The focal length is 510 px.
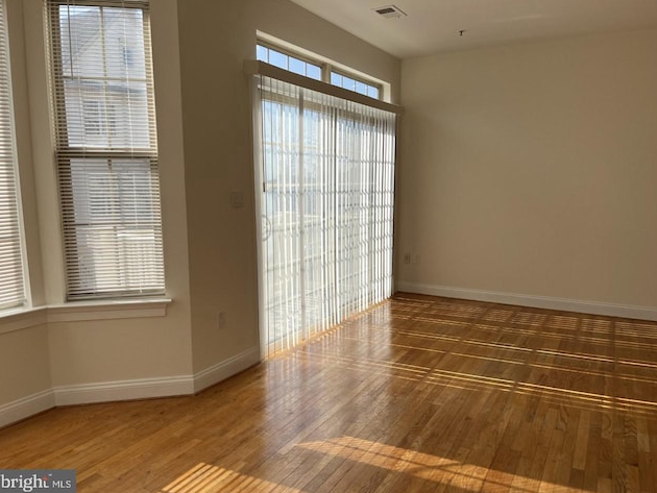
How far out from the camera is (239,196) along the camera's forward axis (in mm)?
3595

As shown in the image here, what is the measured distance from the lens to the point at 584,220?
17.0 ft

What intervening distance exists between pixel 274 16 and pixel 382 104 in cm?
178

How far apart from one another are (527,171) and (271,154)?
2971 millimetres

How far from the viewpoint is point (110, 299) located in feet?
10.5

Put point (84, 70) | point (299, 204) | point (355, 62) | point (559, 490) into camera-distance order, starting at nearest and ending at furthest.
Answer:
point (559, 490), point (84, 70), point (299, 204), point (355, 62)

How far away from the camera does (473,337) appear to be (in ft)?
14.8

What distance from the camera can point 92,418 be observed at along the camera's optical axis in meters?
2.99

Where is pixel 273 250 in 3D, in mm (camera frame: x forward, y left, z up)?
(3914, 417, -32)

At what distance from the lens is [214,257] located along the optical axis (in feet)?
11.3

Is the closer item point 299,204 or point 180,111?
point 180,111

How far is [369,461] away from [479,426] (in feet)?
2.42

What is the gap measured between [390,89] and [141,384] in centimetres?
412

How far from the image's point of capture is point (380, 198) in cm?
554

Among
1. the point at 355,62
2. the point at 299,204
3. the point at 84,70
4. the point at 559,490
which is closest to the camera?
the point at 559,490

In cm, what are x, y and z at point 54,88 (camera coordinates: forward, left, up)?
(298, 159, 92)

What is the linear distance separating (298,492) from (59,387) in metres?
1.75

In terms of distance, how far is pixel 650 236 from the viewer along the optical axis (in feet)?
16.1

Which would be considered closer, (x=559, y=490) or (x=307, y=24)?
(x=559, y=490)

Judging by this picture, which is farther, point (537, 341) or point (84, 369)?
point (537, 341)

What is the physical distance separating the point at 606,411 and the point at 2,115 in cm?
388

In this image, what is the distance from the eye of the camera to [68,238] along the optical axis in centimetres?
308

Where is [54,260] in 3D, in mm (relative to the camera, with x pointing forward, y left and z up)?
(3055, 1628, -81)
